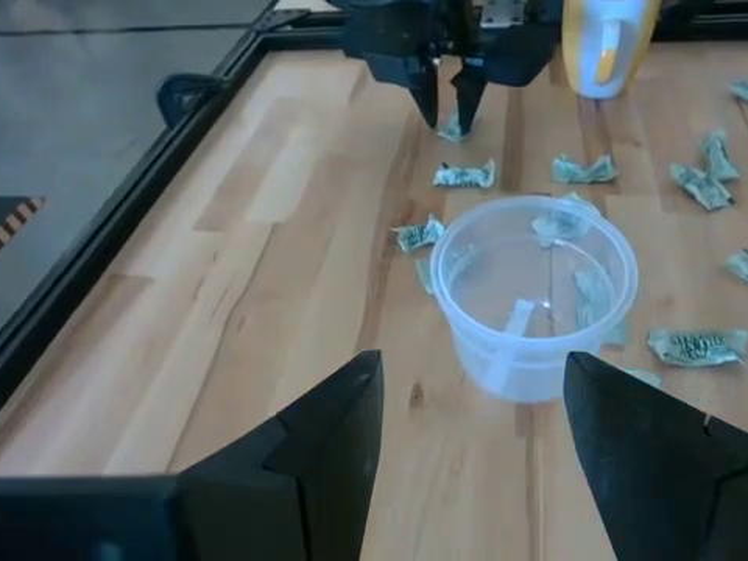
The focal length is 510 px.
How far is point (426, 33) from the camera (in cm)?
38.7
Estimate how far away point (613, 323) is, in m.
0.236
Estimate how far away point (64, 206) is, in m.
1.893
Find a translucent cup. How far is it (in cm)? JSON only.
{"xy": [504, 270], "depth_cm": 37.1}
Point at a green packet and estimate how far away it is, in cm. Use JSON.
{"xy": [691, 349], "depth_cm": 31.0}
